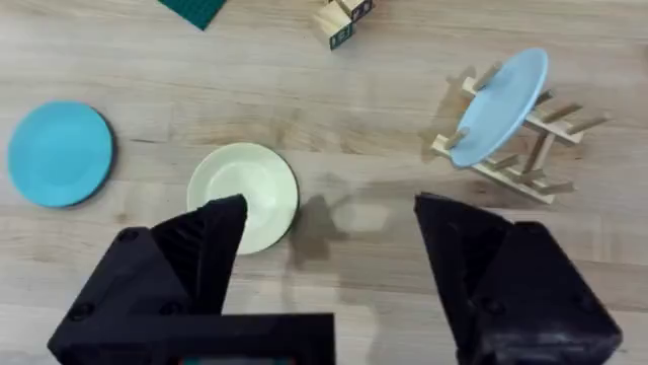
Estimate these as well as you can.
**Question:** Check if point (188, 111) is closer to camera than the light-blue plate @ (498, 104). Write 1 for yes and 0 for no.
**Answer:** 0

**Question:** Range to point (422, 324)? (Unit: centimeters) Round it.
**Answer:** Its depth is about 37 centimeters.

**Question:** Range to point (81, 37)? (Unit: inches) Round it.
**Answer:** 16 inches or so.

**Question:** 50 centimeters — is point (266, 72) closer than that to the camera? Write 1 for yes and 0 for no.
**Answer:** 1

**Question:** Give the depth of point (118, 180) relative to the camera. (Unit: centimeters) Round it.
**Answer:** Roughly 40 centimeters.

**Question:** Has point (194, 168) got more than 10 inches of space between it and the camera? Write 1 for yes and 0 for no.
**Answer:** 1

